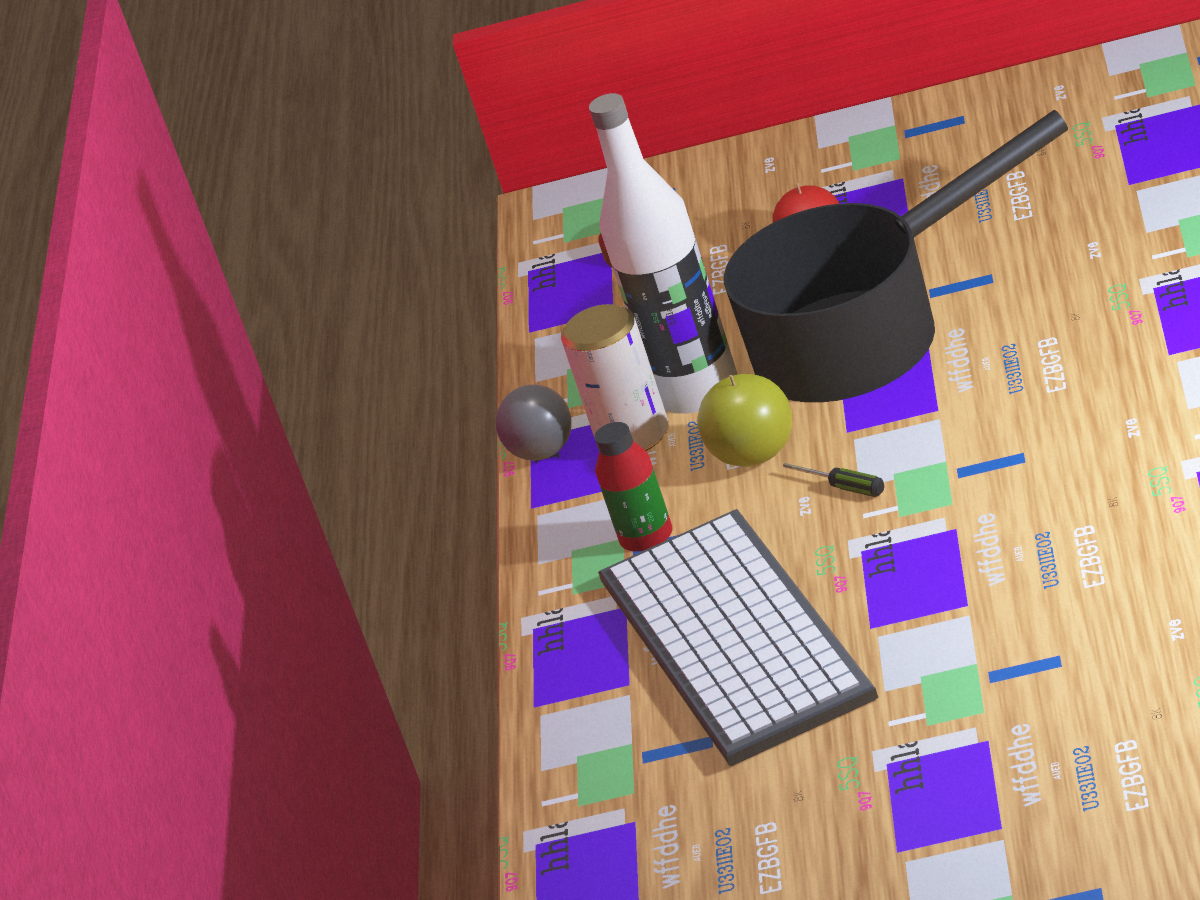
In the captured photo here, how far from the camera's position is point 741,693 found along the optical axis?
11.371 feet

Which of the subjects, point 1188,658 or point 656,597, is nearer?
point 1188,658

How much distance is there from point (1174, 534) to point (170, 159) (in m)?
1.156

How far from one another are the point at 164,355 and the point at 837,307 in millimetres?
641

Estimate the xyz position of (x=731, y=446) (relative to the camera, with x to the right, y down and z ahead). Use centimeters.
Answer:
(11.2, -0.3, 370.8)

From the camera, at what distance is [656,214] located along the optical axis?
373.5 cm

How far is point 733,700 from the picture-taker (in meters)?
3.461

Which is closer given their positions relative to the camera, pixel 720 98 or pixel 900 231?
pixel 900 231

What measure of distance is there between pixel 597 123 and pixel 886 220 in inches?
11.85

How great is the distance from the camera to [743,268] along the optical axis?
3.860m

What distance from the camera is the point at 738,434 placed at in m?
3.702

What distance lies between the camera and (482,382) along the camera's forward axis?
5.267 m

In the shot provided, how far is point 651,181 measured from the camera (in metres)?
3.735

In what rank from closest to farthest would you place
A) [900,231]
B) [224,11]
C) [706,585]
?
1. [706,585]
2. [900,231]
3. [224,11]

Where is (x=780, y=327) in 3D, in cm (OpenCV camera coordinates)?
(15.5, -10.5, 375.8)

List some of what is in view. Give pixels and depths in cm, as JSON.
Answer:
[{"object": "can", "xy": [614, 372], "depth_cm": 375.7}, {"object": "screwdriver", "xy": [848, 480], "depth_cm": 366.5}]

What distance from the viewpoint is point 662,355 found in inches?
149.91

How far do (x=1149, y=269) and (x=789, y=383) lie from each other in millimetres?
332
